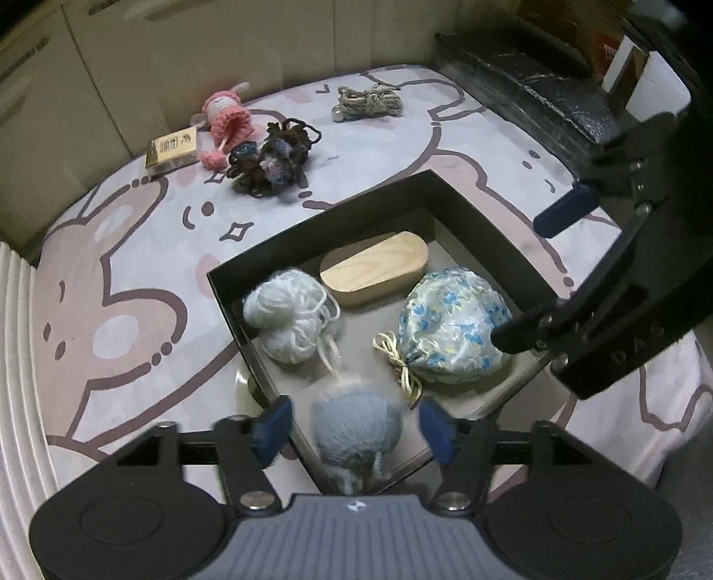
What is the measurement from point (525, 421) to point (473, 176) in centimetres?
26.3

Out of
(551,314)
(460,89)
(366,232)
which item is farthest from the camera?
(460,89)

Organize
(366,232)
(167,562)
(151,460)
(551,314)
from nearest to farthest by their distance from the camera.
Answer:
(167,562)
(151,460)
(551,314)
(366,232)

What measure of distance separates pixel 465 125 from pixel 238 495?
1.559 ft

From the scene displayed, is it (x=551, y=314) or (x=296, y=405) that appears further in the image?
(x=296, y=405)

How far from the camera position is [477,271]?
27.5cm

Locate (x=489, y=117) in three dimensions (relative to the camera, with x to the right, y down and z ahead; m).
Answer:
(0.191, -0.312, 0.397)

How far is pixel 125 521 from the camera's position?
4.6 cm

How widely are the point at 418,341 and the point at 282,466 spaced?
0.420 ft

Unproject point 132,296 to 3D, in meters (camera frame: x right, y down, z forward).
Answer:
(-0.217, -0.033, 0.271)

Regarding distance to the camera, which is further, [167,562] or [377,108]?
[377,108]

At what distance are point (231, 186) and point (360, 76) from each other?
295 mm

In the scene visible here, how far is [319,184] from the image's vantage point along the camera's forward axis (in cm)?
32.1

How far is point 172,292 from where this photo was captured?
27.1 centimetres

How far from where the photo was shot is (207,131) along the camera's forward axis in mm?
360

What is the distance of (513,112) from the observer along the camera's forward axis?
1.262 ft

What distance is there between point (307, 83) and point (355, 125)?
0.146m

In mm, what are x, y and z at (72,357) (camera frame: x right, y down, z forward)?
(-287, 27, 248)

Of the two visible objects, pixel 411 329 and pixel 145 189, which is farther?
pixel 145 189

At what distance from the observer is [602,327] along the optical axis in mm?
93

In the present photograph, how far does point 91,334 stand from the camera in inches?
10.11

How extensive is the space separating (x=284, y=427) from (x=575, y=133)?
0.486 meters

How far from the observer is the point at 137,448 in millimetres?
76
